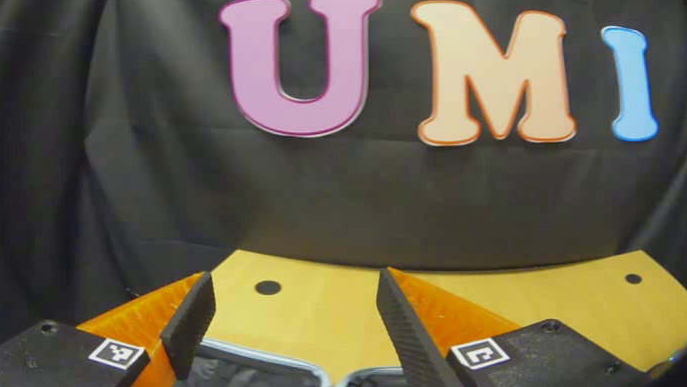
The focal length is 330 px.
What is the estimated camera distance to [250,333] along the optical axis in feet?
1.566

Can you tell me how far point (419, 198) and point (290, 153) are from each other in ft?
0.917

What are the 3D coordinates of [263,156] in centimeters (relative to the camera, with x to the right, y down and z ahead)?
(-16.5, -8.5, 64.6)

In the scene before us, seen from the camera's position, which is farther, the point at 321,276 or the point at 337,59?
the point at 321,276

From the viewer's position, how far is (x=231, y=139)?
63.9 centimetres

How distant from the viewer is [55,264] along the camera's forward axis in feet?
1.883

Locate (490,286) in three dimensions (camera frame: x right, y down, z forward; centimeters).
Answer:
(30.9, 23.0, 60.0)

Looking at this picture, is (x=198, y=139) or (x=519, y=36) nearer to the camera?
(x=519, y=36)

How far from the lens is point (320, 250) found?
729 millimetres

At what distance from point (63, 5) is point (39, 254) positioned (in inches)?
28.64

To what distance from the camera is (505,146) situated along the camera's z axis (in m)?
0.575

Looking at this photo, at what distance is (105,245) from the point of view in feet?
2.377

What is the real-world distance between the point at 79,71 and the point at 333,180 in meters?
0.714

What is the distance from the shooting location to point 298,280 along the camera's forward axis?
64.5 cm

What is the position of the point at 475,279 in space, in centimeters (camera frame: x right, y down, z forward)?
(28.4, 21.7, 63.1)

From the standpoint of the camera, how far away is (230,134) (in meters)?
0.633

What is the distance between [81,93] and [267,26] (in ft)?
1.773

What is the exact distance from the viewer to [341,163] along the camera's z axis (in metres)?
0.631

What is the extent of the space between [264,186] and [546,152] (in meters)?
0.608

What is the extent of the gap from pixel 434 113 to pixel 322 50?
247mm
